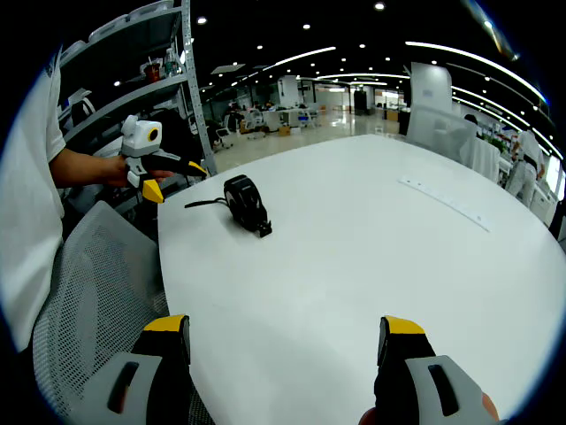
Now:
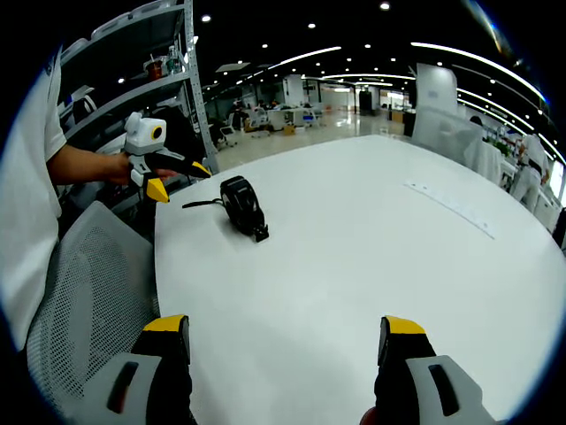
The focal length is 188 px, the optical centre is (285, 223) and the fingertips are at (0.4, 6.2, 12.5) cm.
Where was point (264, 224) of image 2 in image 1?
[267, 220]
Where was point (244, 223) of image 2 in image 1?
[247, 220]
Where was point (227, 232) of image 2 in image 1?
[231, 229]
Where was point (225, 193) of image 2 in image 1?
[229, 191]
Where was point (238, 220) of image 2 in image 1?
[242, 218]
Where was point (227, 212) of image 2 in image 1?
[231, 211]
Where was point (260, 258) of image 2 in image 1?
[261, 257]
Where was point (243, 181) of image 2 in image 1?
[246, 179]
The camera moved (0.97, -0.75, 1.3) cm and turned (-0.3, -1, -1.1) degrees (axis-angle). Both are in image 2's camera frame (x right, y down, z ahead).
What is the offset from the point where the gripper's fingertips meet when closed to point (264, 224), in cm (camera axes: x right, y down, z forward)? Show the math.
Same point in image 1: (267, 220)
Lens distortion: small
Without the rotation = (267, 220) rotated by (0.3, 1, 1.1) degrees = (270, 219)
Parallax in x = 270 - 264 = 6 px, too small to triangulate
Depth ≈ 31.2 cm
Right of the camera = (x - centre x) · depth / focal length = (264 - 285) · 31.2 / 188 = -3.5 cm
Down from the camera = (y - centre y) · depth / focal length = (224 - 223) · 31.2 / 188 = 0.2 cm
Offset = (right, down, depth) - fingertips = (-3.5, 0.2, 31.2) - (0.4, 6.2, 12.5) = (-3.9, -6.0, 18.7) cm
Between the fingers? no
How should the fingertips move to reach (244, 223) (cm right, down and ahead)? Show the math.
Same point in image 1: (247, 220)
Lens distortion: small
Without the rotation = (247, 220) rotated by (0.3, 1, 1.1) degrees = (250, 218)
Parallax in x = 250 - 244 = 6 px, too small to triangulate
Depth ≈ 30.4 cm
Right of the camera ≈ -6.8 cm
Down from the camera ≈ 0.0 cm
Offset = (right, down, depth) - fingertips = (-6.8, 0.0, 30.4) - (0.4, 6.2, 12.5) = (-7.2, -6.2, 17.9) cm
Between the fingers? no
